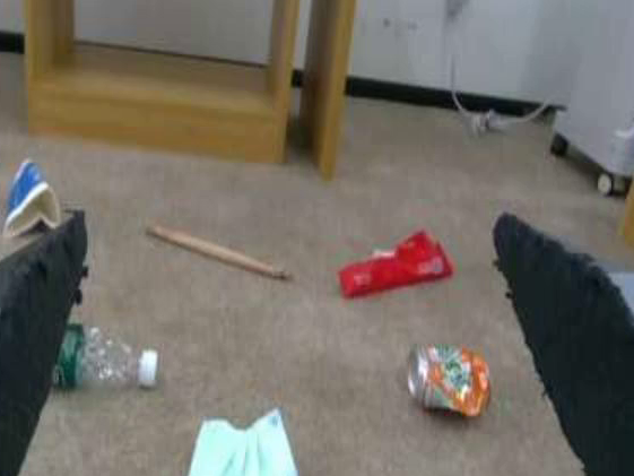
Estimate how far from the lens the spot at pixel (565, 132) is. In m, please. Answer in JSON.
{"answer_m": 1.707}

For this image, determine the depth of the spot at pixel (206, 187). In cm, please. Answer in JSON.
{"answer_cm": 111.8}

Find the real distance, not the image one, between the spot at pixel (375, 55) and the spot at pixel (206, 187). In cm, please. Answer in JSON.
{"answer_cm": 96.0}

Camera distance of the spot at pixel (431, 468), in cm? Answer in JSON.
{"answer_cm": 64.8}

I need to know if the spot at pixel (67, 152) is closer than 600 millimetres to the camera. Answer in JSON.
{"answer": false}

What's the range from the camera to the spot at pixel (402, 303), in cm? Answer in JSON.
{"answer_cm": 91.4}

